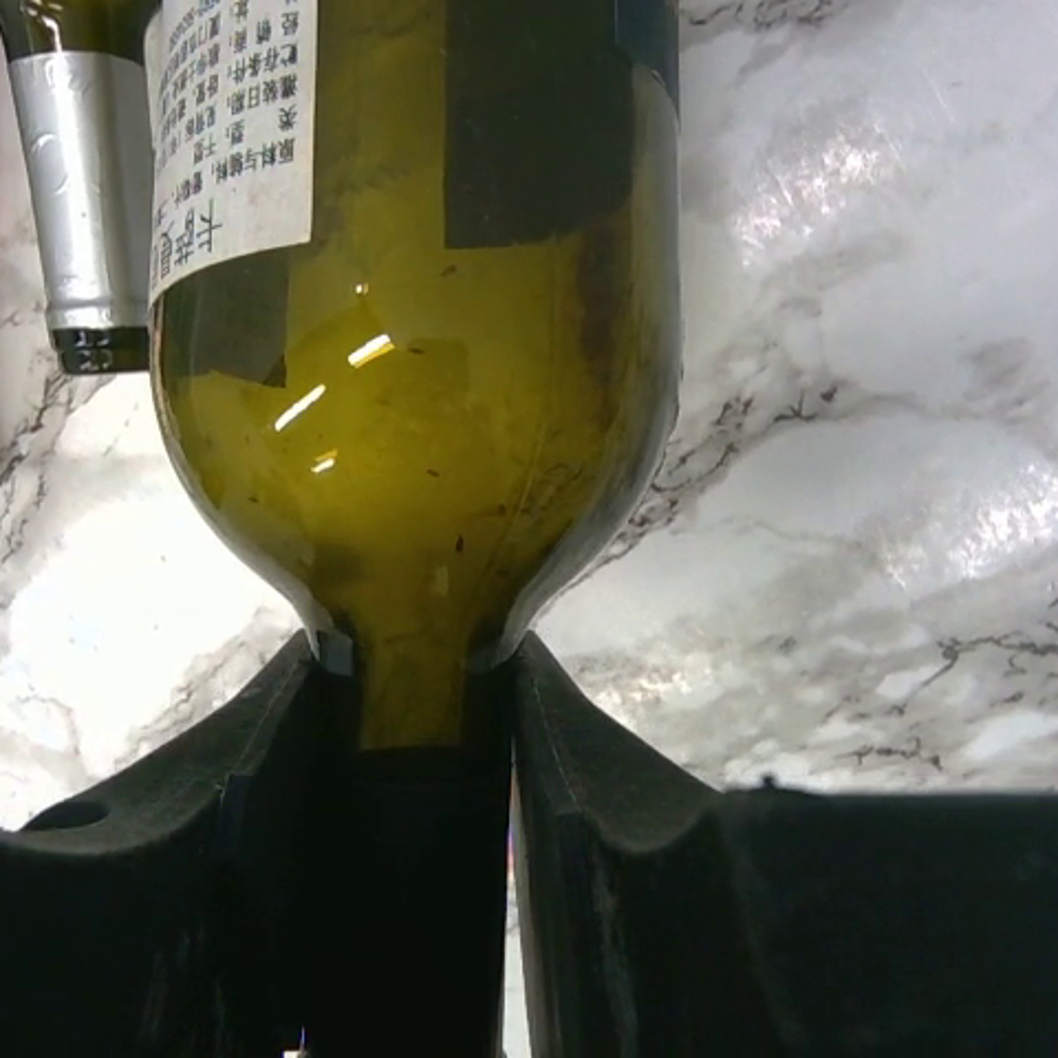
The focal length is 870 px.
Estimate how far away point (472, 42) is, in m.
0.095
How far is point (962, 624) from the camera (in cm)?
19.9
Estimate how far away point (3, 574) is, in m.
0.299
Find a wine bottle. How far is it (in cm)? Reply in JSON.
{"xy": [415, 276], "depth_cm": 9.6}
